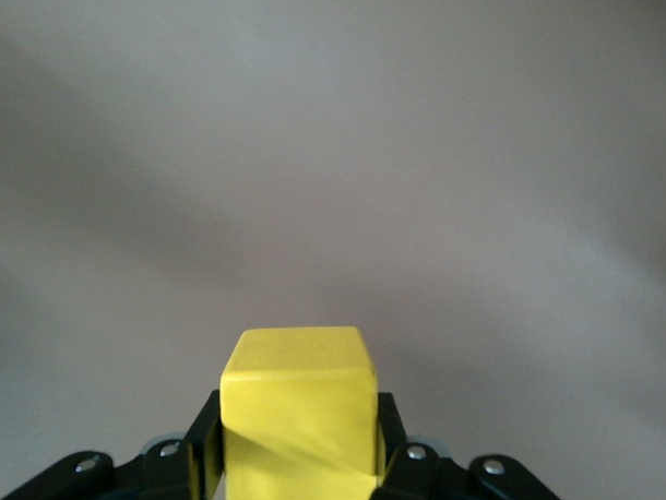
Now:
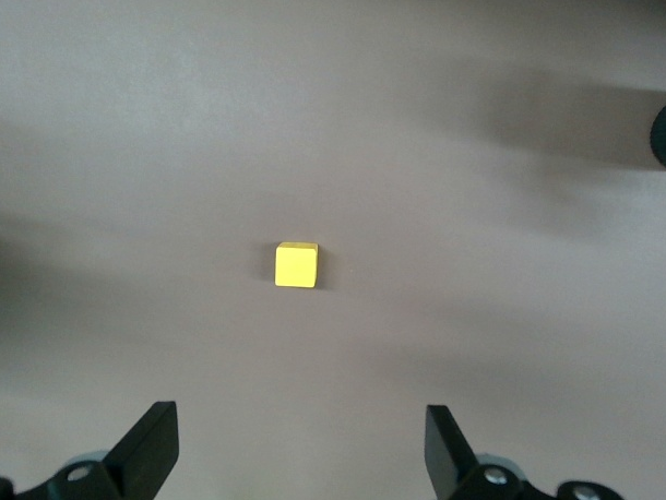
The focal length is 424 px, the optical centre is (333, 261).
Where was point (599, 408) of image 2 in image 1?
out of view
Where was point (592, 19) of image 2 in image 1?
out of view
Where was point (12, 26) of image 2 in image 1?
out of view
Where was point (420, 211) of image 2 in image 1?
[524, 350]
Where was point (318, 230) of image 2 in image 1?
[359, 323]
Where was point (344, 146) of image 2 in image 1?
[450, 214]
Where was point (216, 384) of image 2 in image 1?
hidden
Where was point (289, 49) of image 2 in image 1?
[425, 27]
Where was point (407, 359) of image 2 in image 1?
out of view
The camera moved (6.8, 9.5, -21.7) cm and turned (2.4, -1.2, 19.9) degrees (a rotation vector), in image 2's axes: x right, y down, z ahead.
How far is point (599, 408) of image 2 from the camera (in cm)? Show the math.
In image 1: out of view, so can't triangulate
Depth ≈ 60.4 cm
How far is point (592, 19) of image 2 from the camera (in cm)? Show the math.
In image 1: out of view, so can't triangulate
Depth ≈ 50.8 cm
